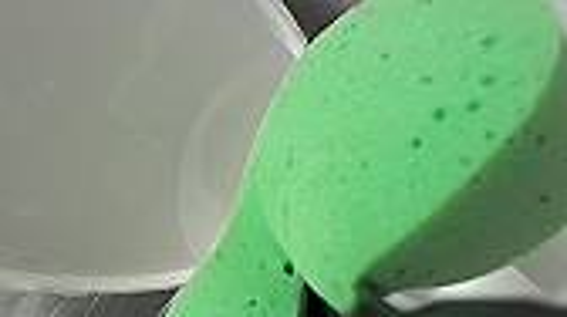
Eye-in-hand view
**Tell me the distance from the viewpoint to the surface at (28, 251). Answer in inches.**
From the lens, the surface at (28, 251) is about 10.4 inches away.

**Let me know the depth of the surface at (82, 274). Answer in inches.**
The camera depth at the surface at (82, 274) is 11.3 inches.

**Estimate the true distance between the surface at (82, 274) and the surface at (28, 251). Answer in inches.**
Going straight from the surface at (82, 274) to the surface at (28, 251) covers 2.0 inches.

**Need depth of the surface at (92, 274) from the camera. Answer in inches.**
The camera sees the surface at (92, 274) at a depth of 11.3 inches.

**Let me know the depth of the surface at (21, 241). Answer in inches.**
The surface at (21, 241) sits 10.2 inches from the camera.

